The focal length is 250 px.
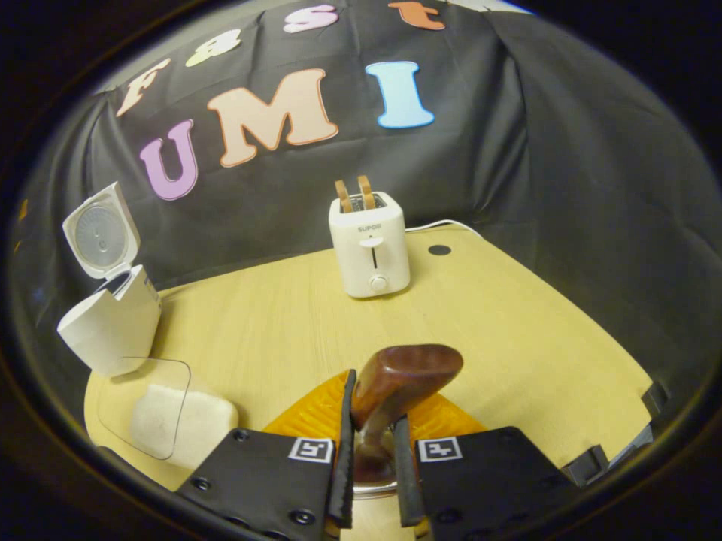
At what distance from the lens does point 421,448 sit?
59 millimetres

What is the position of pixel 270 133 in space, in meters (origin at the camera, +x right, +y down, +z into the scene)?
(-0.266, -0.444, 0.552)

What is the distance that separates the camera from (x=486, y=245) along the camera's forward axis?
550 mm

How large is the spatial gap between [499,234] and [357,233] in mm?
605

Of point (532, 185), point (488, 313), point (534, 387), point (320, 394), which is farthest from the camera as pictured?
point (532, 185)

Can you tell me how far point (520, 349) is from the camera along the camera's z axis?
10.63 inches

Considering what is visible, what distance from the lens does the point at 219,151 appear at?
21.48 inches

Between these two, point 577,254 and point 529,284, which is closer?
point 529,284

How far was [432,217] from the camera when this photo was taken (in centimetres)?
69.5

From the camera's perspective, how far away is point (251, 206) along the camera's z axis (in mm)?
653

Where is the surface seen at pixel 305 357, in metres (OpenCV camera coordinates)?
(-0.083, 0.145, 0.331)

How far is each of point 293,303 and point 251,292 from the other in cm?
13.7

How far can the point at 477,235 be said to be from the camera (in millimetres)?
605

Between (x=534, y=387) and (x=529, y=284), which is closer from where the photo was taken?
(x=534, y=387)

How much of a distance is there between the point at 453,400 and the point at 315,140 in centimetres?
72.5

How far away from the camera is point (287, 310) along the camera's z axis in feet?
1.447

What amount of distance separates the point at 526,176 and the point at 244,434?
2.993 feet

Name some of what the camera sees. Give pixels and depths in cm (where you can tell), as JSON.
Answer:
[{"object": "dark wooden spoon", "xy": [405, 376]}, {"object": "white toaster", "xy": [369, 244], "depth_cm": 36.7}, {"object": "cooker", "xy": [112, 318]}, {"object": "wooden table", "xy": [495, 338], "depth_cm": 30.1}, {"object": "chopstick holder", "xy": [375, 491]}, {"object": "clear container", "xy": [172, 416]}]
